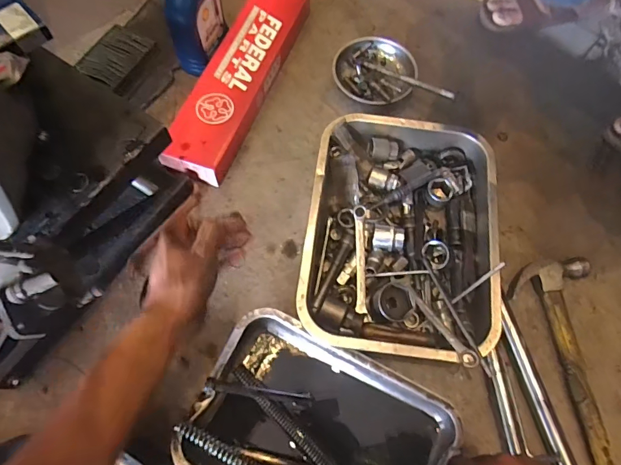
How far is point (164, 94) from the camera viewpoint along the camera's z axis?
0.760 meters

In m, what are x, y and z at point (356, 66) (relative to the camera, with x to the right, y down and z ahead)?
(0.083, -0.300, 0.765)

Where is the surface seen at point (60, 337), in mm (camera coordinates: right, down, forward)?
(-337, 142, 590)

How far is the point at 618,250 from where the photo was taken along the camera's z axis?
2.133ft

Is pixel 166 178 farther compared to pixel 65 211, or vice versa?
pixel 166 178

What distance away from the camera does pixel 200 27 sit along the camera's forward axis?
0.699 m

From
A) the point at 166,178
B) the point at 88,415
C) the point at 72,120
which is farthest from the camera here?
the point at 166,178

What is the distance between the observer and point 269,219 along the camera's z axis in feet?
2.179

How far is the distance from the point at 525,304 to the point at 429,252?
0.519 ft

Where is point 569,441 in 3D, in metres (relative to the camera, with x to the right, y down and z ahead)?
(0.336, 0.271, 0.540)

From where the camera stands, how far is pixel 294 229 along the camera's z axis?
0.656 meters

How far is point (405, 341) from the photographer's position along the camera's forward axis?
0.559 metres

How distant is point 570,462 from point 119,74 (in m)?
0.878

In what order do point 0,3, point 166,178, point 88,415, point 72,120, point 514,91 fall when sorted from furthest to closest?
1. point 514,91
2. point 166,178
3. point 72,120
4. point 0,3
5. point 88,415

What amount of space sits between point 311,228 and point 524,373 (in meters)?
0.344

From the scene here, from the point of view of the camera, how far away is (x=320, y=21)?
852 mm

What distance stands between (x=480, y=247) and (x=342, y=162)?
0.779 feet

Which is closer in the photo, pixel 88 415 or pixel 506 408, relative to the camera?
pixel 88 415

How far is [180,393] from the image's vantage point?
56.2cm

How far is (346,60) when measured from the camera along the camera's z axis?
77.9 cm

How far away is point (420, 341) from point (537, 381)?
16.2cm

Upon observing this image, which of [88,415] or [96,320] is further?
[96,320]

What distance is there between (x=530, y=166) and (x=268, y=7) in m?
0.545
